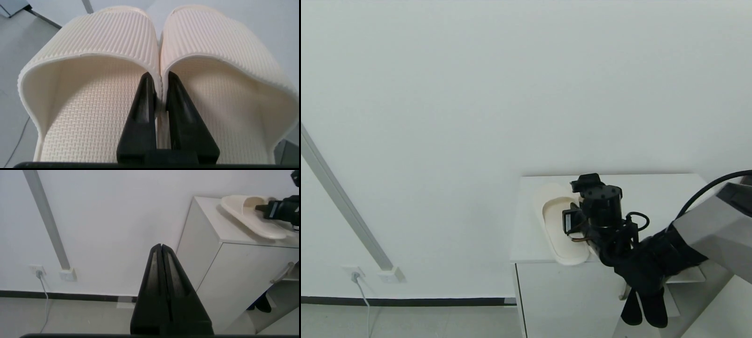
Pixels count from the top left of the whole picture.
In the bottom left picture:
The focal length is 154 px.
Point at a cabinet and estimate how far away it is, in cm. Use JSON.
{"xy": [210, 254], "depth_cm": 35.1}
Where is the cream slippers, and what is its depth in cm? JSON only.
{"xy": [247, 209], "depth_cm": 36.2}
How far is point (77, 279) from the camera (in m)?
0.756
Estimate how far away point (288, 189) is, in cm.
49.6
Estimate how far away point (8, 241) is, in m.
0.601
